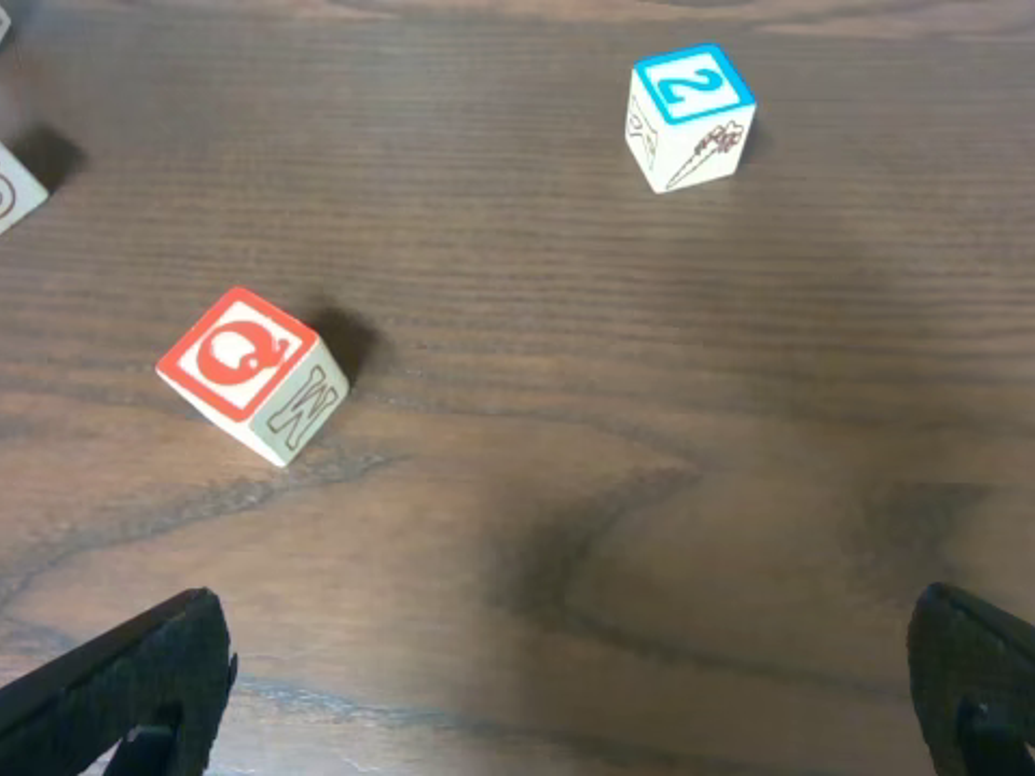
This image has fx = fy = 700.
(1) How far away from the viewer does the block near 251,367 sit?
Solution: around 17.1 centimeters
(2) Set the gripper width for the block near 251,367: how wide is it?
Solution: around 4.0 centimeters
